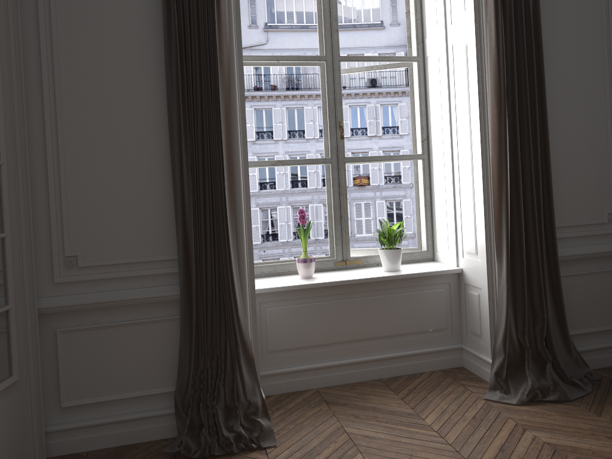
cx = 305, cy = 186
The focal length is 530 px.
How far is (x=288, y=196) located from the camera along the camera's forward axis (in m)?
6.68

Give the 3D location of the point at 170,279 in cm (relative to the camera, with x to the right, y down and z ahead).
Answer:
(-74, 51, 289)

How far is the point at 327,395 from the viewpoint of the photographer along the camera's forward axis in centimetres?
331

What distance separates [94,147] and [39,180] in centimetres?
32

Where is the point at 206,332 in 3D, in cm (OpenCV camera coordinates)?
(-53, 78, 284)

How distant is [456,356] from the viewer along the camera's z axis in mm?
3672

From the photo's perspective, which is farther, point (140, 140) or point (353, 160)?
point (353, 160)

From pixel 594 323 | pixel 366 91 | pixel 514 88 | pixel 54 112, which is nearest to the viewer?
pixel 54 112

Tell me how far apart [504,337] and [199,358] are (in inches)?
70.8

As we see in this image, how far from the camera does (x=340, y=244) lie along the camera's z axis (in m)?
3.81

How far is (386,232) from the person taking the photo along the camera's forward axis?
3.64m

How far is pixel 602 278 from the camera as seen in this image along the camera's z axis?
3.55 m

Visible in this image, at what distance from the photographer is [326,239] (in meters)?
6.77

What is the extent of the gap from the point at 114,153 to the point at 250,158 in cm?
375

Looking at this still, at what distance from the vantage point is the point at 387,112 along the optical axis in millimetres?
6826

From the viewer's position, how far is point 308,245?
265 inches

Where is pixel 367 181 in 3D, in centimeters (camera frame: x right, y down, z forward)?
(80, -6, 682)

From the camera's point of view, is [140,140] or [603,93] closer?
[140,140]

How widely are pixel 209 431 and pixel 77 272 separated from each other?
3.51 ft

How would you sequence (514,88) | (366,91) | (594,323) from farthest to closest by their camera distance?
(366,91) → (594,323) → (514,88)

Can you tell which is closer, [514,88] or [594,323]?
[514,88]

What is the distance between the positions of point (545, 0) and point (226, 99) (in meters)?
2.23

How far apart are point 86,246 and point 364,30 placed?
502 centimetres
